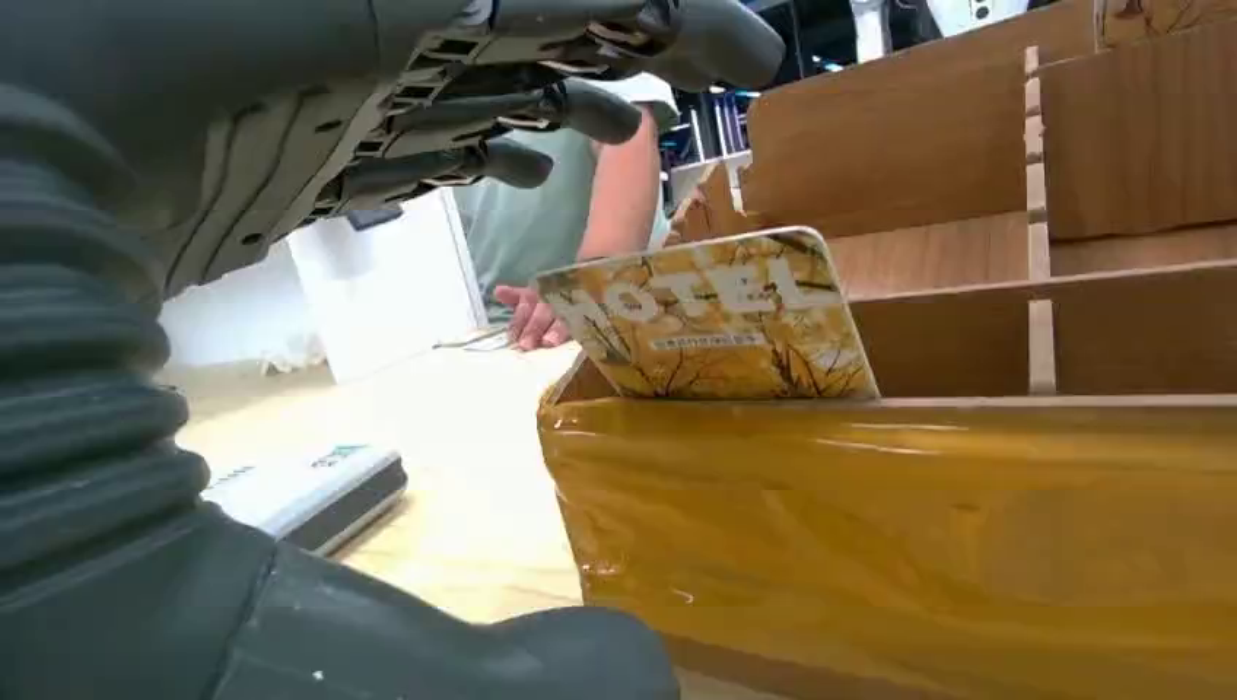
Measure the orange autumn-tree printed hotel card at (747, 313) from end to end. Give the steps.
True span ≈ 5.3 cm
Edges: (559, 315), (850, 312)
Span in pixels = √((850 − 559)² + (315 − 312)²) = 291 px
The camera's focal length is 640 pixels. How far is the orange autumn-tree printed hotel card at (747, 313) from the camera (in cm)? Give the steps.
Depth = focal length × true span ÷ span in pixels = 640 × 5.3 ÷ 291 = 11.7 cm
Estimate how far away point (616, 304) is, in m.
0.115
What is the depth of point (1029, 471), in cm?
9.1
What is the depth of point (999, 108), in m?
0.228
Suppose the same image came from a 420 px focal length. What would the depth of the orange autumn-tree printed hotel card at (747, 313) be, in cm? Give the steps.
Depth = focal length × true span ÷ span in pixels = 420 × 5.3 ÷ 291 = 7.6 cm
